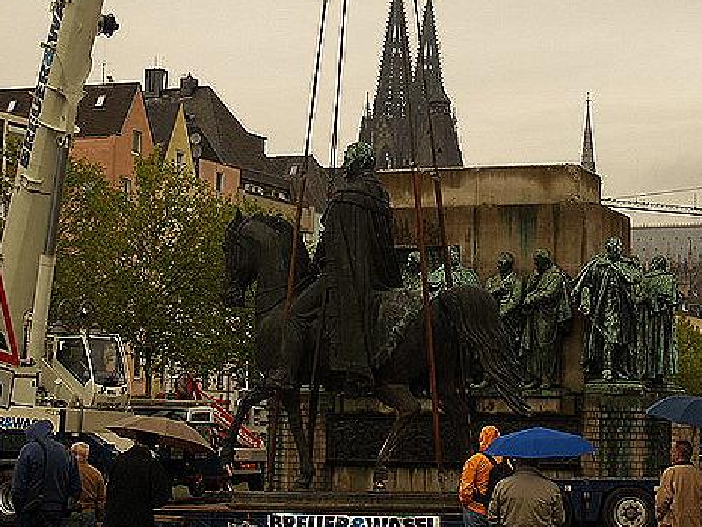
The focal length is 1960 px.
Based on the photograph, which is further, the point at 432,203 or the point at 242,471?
the point at 242,471

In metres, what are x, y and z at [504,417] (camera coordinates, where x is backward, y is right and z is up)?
(-32.43, 2.54, -2.54)

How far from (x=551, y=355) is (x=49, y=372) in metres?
8.52

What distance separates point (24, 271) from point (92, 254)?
36044mm

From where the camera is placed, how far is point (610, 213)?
35.3 m

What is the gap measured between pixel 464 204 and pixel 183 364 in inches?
1360

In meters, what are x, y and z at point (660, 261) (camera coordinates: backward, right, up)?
(-34.32, 5.43, 0.03)

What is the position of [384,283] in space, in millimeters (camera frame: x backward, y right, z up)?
(-26681, 452, -267)

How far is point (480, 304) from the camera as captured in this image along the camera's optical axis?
2726 cm

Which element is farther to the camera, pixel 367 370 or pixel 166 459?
pixel 166 459

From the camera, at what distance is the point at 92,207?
217 feet

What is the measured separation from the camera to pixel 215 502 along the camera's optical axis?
2895 centimetres

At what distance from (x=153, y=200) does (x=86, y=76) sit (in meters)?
38.7

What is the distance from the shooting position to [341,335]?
2616 cm

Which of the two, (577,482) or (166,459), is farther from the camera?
(166,459)

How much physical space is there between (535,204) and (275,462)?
7.56 meters

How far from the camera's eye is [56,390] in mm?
33810

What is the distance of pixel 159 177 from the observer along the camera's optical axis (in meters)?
69.6

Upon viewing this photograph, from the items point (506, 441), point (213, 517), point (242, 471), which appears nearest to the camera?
point (506, 441)

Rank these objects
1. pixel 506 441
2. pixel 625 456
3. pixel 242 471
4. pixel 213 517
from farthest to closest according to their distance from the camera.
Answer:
1. pixel 242 471
2. pixel 625 456
3. pixel 213 517
4. pixel 506 441

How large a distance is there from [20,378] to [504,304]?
8.12 metres

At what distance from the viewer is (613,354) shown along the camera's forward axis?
32.3 metres

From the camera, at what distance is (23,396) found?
32.5 meters
